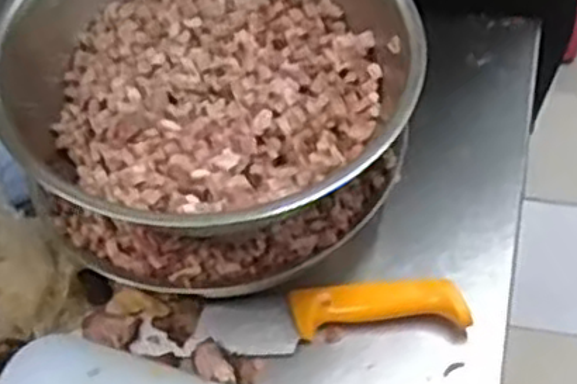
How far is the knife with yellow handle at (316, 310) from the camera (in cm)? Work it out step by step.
Opposite edges: (194, 336), (464, 299)
Actual span ~ 21.5 cm
Apparent span = sqrt((464 - 194)**2 + (336 - 299)**2) = 273 px
Focal length ~ 890 px
Depth = focal length * actual span / apparent span = 890 * 21.5 / 273 = 70.1 cm
